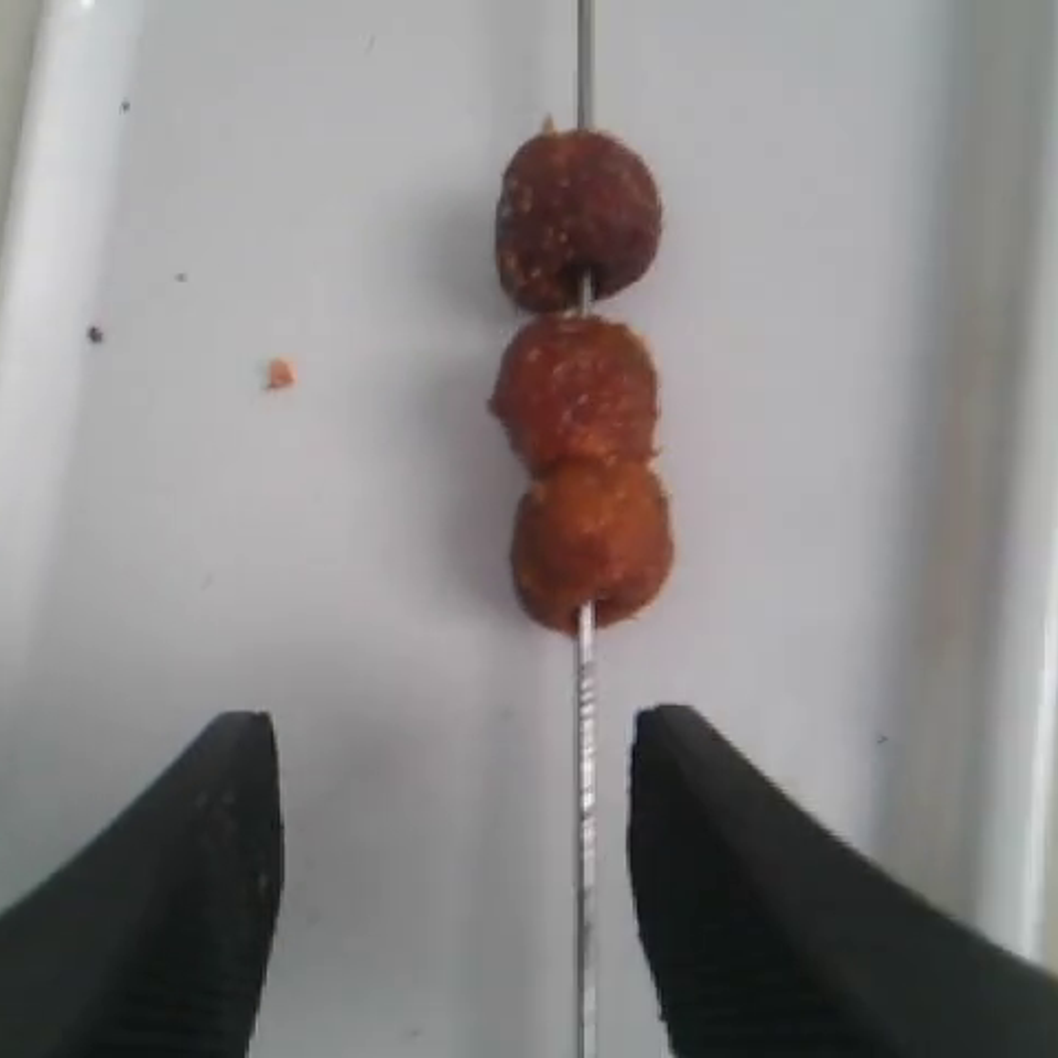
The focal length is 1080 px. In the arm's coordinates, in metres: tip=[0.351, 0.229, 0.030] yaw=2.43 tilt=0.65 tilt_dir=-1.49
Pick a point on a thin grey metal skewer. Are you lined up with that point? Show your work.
Thin grey metal skewer: at (587, 959)
Spot straight below the gripper: (580, 745)
Error right in the image ≈ 0.001 m
Error up in the image ≈ -0.029 m
Image right, in the arm's axes = (cos(yaw), sin(yaw)) = (cos(2.43), sin(2.43)) = (-0.757, 0.653)
Image up, in the arm's axes = (-sin(yaw), cos(yaw)) = (-0.653, -0.757)
Move = error right × image right + error up × image up = 0.001 × (-0.757, 0.653) + (-0.029) × (-0.653, -0.757) = (0.018, 0.023) m
Target = tip + move = (0.351, 0.229) + (0.018, 0.023) = (0.369, 0.252) m
Length of the move = √(0.018² + 0.023²) = 0.029 m
Lined up (within 0.02 m)? 0.029 ≥ 0.02, so no
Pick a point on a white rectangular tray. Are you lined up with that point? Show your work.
White rectangular tray: at (186, 545)
Spot straight below the gripper: (580, 745)
Error right in the image ≈ -0.081 m
Error up in the image ≈ 0.028 m
Image right, in the arm's axes = (cos(yaw), sin(yaw)) = (cos(2.43), sin(2.43)) = (-0.757, 0.653)
Image up, in the arm's axes = (-sin(yaw), cos(yaw)) = (-0.653, -0.757)
Move = error right × image right + error up × image up = -0.081 × (-0.757, 0.653) + 0.028 × (-0.653, -0.757) = (0.043, -0.074) m
Target = tip + move = (0.351, 0.229) + (0.043, -0.074) = (0.394, 0.155) m
Length of the move = √(0.043² + (-0.074)²) = 0.086 m
Lined up (within 0.02 m)? 0.086 ≥ 0.02, so no
